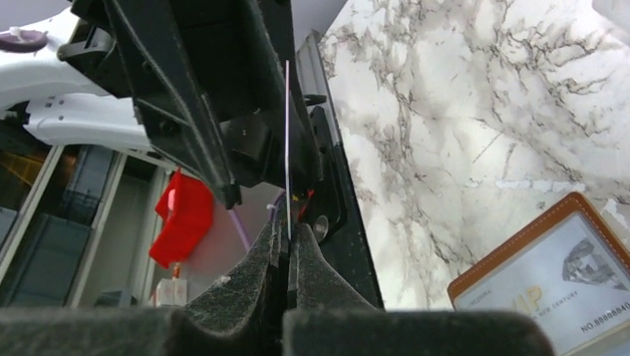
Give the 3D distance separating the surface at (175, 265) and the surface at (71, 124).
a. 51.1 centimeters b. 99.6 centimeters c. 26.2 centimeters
a
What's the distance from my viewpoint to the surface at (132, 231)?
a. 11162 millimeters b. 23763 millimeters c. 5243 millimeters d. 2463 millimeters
d
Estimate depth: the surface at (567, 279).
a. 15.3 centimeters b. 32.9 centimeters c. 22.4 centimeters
c
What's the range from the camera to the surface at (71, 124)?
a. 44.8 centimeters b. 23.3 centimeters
a
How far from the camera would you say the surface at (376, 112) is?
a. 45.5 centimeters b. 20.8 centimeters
a
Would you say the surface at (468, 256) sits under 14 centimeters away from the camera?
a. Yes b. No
b
